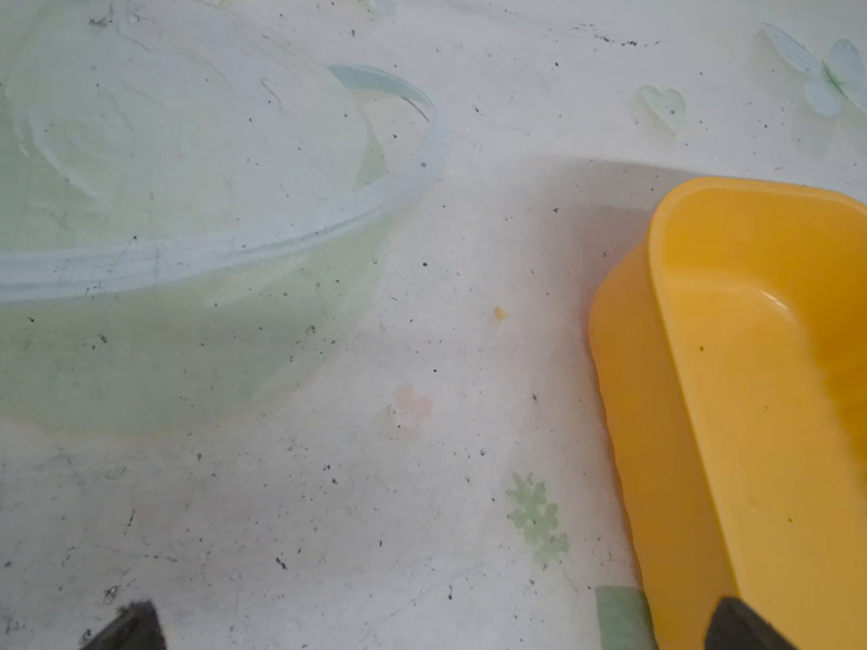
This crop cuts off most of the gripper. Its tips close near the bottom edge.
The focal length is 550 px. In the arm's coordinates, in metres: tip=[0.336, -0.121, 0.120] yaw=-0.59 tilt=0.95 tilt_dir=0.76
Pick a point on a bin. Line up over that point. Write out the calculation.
Bin: pixel (823, 442)
Going straight down, the gripper lands at: (340, 628)
Gap right in the picture ≈ 0.242 m
Gap up in the picture ≈ 0.078 m
Picture right, in the arm's axes = (cos(yaw), sin(yaw)) = (cos(-0.59), sin(-0.59)) = (0.831, -0.556)
Picture up, in the arm's axes = (-sin(yaw), cos(yaw)) = (0.556, 0.831)
Move = gap right × picture right + gap up × picture up = 0.242 × (0.831, -0.556) + 0.078 × (0.556, 0.831) = (0.244, -0.070) m
Goal = tip + move = (0.336, -0.121) + (0.244, -0.070) = (0.580, -0.191) m
Distance to move = √(0.244² + (-0.070)²) = 0.254 m
Lined up to begin with (within 0.02 m)? 0.254 ≥ 0.02, so no
